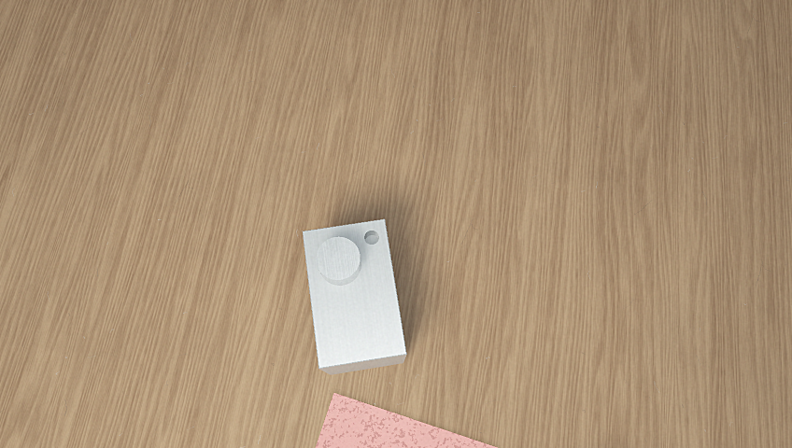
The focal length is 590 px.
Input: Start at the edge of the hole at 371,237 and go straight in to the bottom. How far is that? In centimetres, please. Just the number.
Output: 1
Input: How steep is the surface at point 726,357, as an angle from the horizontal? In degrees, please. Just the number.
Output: 0
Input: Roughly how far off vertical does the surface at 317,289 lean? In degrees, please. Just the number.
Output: 90
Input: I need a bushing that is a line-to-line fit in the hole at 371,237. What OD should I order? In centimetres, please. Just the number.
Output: 1
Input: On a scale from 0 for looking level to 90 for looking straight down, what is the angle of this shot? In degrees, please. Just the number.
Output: 73
